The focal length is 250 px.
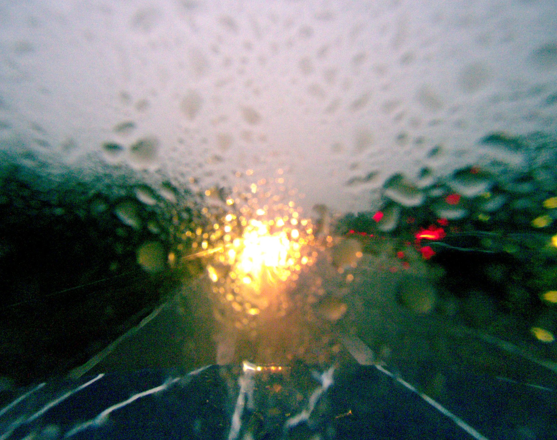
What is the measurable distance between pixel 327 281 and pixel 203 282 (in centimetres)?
454

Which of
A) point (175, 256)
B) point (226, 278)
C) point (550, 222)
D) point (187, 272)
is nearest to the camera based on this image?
point (226, 278)

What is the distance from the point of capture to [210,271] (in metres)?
12.1

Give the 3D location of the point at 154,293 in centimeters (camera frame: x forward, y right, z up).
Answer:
(697, -378, -220)

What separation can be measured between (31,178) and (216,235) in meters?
44.6

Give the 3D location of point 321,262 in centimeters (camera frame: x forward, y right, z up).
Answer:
(1515, 245, -257)

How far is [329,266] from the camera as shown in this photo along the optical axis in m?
13.1

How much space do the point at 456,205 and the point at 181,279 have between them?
1913 inches

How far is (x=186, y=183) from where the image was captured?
172 feet

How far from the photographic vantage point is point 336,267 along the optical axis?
13.0m

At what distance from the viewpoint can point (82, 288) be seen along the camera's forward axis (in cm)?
1180

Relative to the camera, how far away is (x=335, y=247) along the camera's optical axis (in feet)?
95.7

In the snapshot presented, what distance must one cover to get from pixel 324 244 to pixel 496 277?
2724 cm

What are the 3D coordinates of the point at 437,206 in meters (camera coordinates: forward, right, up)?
(58.89, 33.81, 2.70)

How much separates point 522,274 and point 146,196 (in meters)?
21.5

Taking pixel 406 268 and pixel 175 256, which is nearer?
pixel 406 268

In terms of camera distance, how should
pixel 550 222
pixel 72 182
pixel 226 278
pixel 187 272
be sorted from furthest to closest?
pixel 550 222 > pixel 72 182 > pixel 187 272 > pixel 226 278

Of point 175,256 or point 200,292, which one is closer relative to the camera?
point 200,292

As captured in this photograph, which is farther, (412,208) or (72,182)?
(412,208)

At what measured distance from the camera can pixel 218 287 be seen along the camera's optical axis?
810cm

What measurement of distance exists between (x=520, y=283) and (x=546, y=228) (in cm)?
3947

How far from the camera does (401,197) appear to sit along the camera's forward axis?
63399 mm

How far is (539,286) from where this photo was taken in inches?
272
